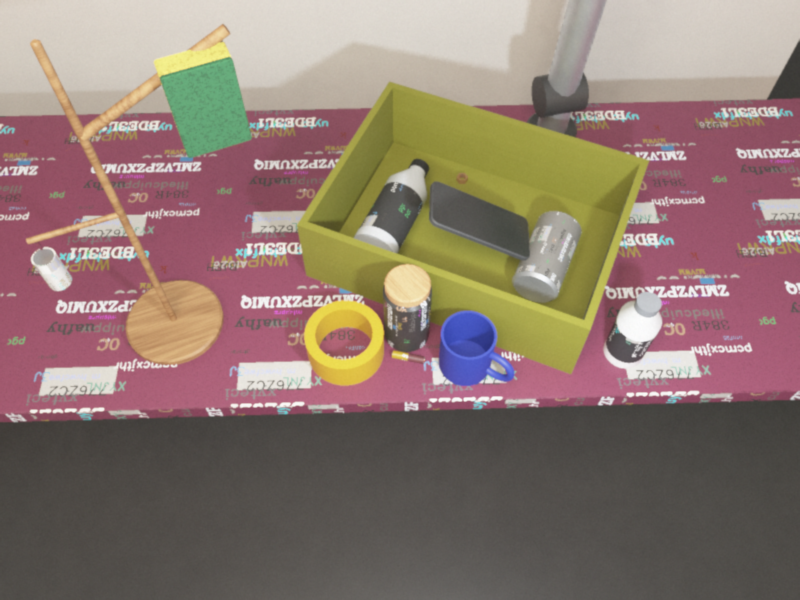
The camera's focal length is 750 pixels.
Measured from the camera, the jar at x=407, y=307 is 92.8 cm away.
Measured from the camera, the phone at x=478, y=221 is 101.3 cm away.
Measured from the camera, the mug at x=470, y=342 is 102.8 cm away.
